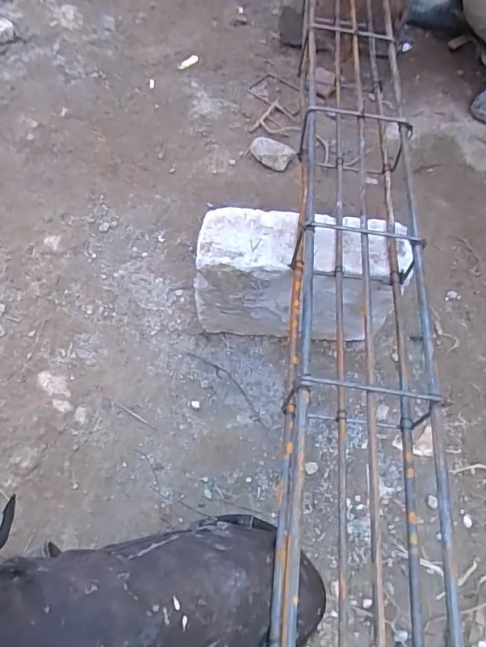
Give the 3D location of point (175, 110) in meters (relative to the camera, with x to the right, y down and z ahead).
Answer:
(-0.164, -0.520, 1.176)

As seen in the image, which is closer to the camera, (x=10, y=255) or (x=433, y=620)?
(x=433, y=620)

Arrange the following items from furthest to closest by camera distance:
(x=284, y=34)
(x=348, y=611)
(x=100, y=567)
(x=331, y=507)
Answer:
(x=284, y=34), (x=331, y=507), (x=348, y=611), (x=100, y=567)

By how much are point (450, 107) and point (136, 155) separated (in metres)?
0.763

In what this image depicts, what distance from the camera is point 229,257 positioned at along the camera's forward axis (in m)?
0.646

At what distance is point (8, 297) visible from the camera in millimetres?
850

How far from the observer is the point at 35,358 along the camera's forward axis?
0.779 meters

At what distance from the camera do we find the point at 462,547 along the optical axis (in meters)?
0.665

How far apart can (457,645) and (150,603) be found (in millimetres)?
234

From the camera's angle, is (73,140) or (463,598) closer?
(463,598)

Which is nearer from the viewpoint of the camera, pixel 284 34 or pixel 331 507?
pixel 331 507

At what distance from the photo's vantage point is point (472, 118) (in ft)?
3.679

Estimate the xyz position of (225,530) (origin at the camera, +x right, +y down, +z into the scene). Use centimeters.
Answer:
(-1.7, 20.2, 47.1)

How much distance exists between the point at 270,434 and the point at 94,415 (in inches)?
10.37

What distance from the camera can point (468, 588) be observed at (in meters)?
0.633

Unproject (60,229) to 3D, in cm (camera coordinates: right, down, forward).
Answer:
(-35.2, -18.1, 92.9)

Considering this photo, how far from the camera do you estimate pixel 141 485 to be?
675 millimetres

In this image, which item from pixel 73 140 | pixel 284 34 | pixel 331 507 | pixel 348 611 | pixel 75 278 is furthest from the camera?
pixel 284 34

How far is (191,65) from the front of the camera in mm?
1264

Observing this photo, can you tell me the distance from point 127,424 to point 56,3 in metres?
1.368

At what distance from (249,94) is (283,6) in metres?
0.308

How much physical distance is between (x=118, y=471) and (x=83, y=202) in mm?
559

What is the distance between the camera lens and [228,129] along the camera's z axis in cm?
113.8
